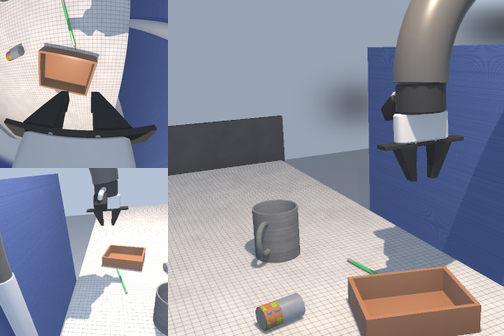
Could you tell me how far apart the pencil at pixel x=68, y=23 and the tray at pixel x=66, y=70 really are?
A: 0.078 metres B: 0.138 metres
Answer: B
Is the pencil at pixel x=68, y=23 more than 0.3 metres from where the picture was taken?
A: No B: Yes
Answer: A
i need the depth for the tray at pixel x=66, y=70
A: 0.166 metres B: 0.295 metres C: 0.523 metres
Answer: B
